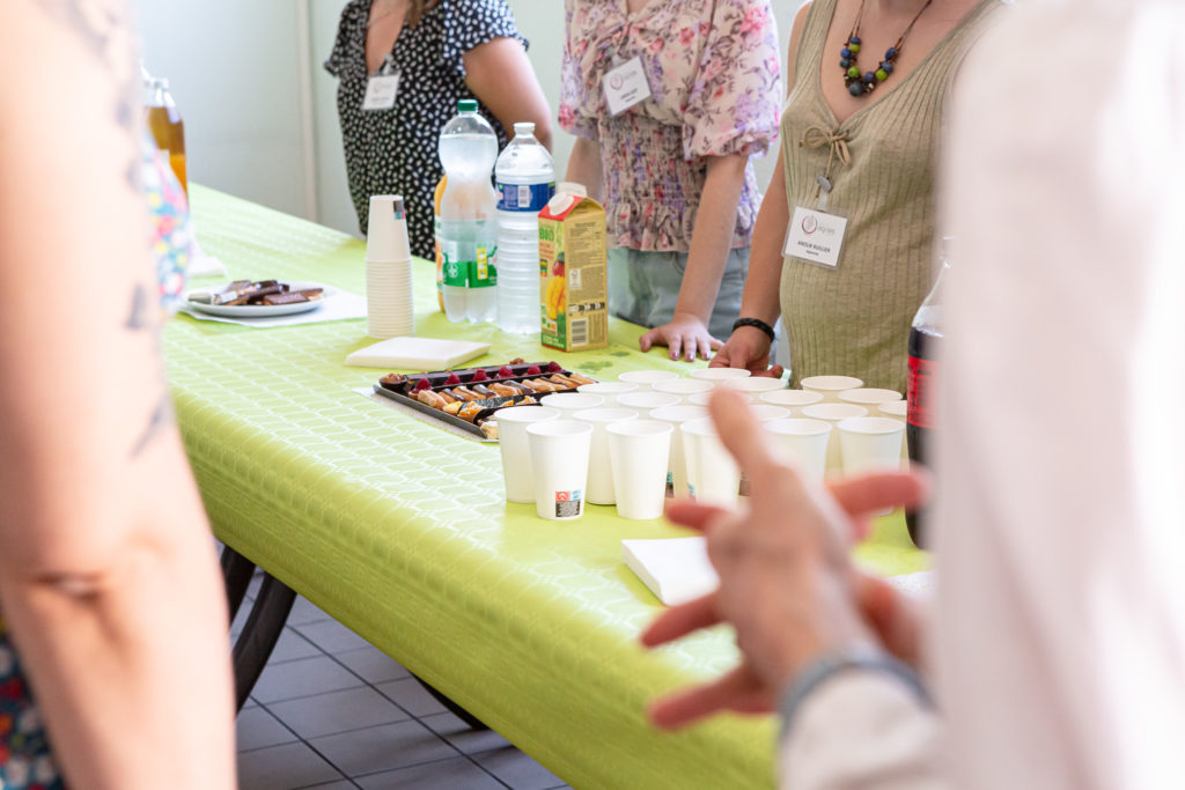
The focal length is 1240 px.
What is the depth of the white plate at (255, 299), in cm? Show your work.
Edge pixels: (186, 304), (325, 294)
Actual span ≈ 25.5 cm
Span in pixels = √((325 − 186)² + (304 − 294)²) = 139 px
Depth = focal length × actual span / span in pixels = 1240 × 25.5 / 139 = 227.5 cm
